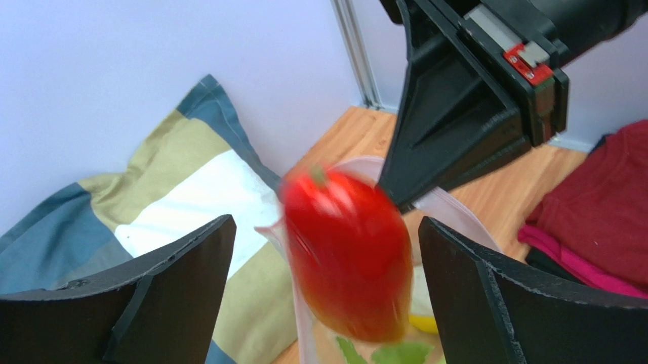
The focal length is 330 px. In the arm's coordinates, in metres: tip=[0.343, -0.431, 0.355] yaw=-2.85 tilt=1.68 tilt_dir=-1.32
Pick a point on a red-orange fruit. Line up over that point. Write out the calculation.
Red-orange fruit: at (346, 254)
Spot straight below the gripper: (327, 226)
Error right in the image ≈ 0.007 m
Error up in the image ≈ -0.014 m
Image right, in the arm's axes = (cos(yaw), sin(yaw)) = (cos(-2.85), sin(-2.85)) = (-0.958, -0.287)
Image up, in the arm's axes = (-sin(yaw), cos(yaw)) = (0.287, -0.958)
Move = error right × image right + error up × image up = 0.007 × (-0.958, -0.287) + (-0.014) × (0.287, -0.958) = (-0.011, 0.011) m
Goal = tip + move = (0.343, -0.431) + (-0.011, 0.011) = (0.332, -0.420) m
Distance to move = √((-0.011)² + 0.011²) = 0.016 m
Lined up before moving (within 0.02 m)? 0.016 < 0.02, so yes
